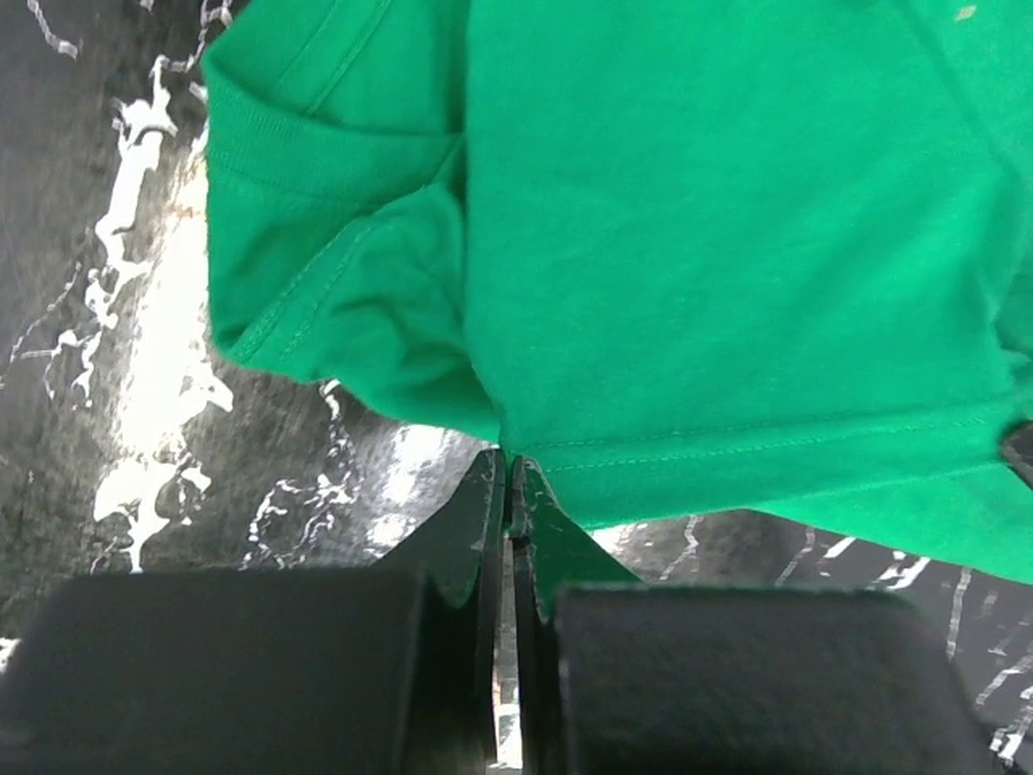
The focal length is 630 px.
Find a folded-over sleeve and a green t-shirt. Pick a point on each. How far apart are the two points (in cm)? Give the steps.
Folded-over sleeve: at (334, 96), depth ≈ 15.6 cm
Green t-shirt: at (698, 254), depth ≈ 16.8 cm
Offset in the image plane ≈ 10.1 cm
Depth offset = 16.8 − 15.6 = 1.2 cm
Total distance = √(offset in the image plane² + depth offset²) = √(10.1² + 1.2²) = 10.2 cm
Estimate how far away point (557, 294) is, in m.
0.161
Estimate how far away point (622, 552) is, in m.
0.089
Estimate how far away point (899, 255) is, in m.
0.176
